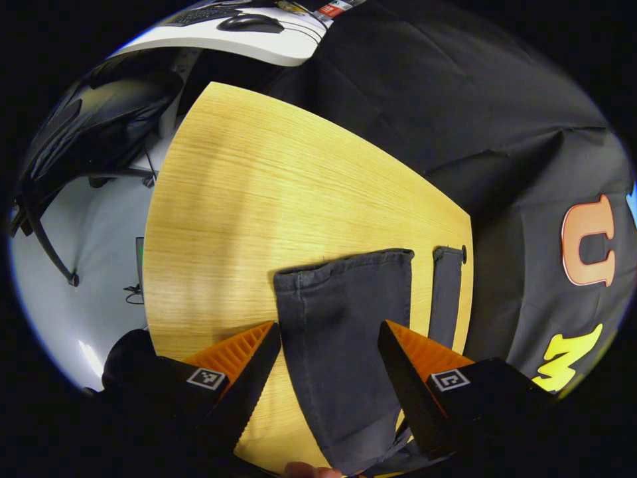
How much distance separates the camera from the wooden table at pixel 282,193, in centimetres? No need to be exact.
15
Could you estimate how far the spot at 436,368 is from the camera, in centimetres? No need to be exact.
7
distance from camera to the spot at 198,291, in centimetres? No need to be exact.
11
am i right that the spot at 406,162 is further from camera than the spot at 164,282
yes
What's the distance to the spot at 391,87 from the camera position, in centimetres? No need to be exact.
43
Compute the depth of the spot at 452,266 in camera coordinates. (Unit: centimetres) No need to be exact.
36
